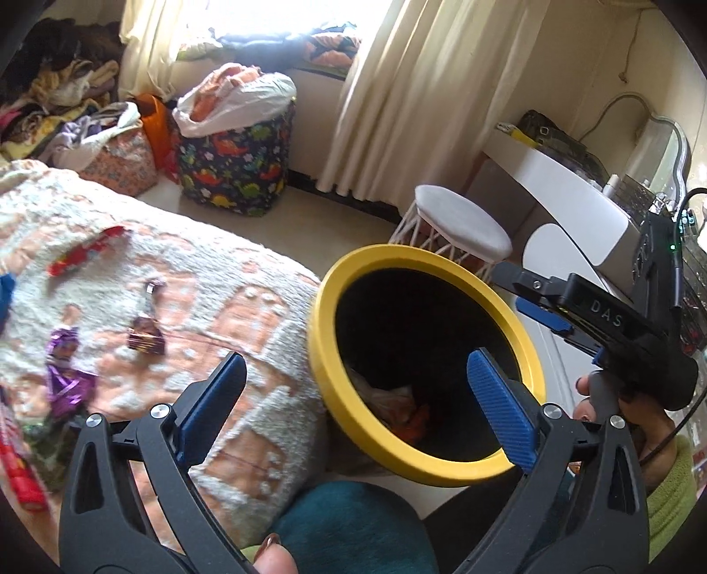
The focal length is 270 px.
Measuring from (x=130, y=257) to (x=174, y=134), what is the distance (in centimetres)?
142.4

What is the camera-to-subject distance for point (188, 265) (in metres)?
0.231

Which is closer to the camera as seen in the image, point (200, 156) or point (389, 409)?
point (389, 409)

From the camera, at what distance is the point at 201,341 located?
188mm

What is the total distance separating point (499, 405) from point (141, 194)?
4.999 feet

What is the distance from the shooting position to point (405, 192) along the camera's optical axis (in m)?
1.294

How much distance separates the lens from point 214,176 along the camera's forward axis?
94.9 centimetres

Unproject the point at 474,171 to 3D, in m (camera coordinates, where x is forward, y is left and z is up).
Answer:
(1.171, -0.597, 0.541)

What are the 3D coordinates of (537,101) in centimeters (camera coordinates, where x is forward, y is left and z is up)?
(88.2, -90.4, 87.9)

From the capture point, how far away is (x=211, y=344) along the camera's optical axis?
0.190m

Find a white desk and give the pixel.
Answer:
[570, 199]

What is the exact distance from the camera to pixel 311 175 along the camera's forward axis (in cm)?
133.5

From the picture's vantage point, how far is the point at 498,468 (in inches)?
5.80

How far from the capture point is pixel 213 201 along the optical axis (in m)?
1.036

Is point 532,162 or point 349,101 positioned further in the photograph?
point 349,101

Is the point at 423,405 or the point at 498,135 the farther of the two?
the point at 498,135

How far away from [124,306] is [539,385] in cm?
42.6

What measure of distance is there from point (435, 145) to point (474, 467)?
1.223m
